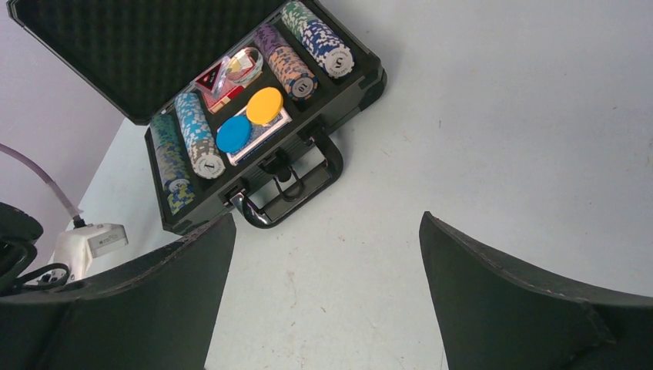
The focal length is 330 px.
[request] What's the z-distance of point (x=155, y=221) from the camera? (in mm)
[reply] 508 mm
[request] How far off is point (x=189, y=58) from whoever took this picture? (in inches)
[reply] 19.8 in
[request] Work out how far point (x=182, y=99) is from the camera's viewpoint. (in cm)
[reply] 48.0 cm
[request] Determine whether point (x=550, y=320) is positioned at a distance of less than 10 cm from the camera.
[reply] Yes
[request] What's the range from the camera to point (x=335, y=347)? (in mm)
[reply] 320 mm
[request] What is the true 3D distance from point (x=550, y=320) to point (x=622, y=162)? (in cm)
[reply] 30.3 cm
